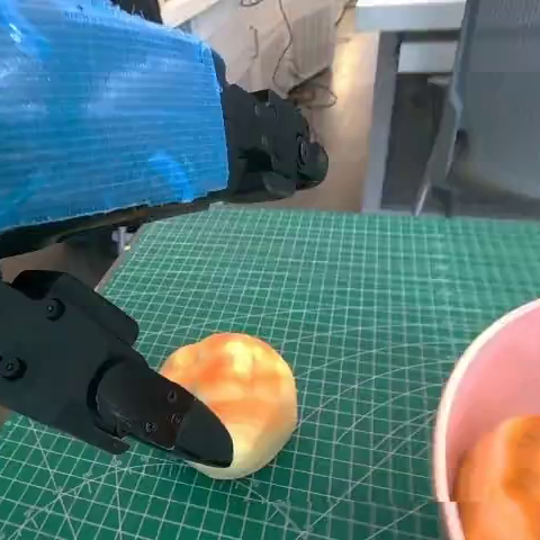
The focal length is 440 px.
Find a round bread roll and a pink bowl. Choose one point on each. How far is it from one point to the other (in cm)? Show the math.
Round bread roll: pixel (241, 377), depth ≈ 21.8 cm
Pink bowl: pixel (525, 366), depth ≈ 17.9 cm
Difference in the image plane ≈ 11.6 cm
Depth difference = 21.8 − 17.9 = 3.9 cm
Total distance = √(difference in the image plane² + depth difference²) = √(11.6² + 3.9²) = 12.2 cm
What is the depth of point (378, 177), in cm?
140.0
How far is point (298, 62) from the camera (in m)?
2.26
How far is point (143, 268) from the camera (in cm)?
37.2
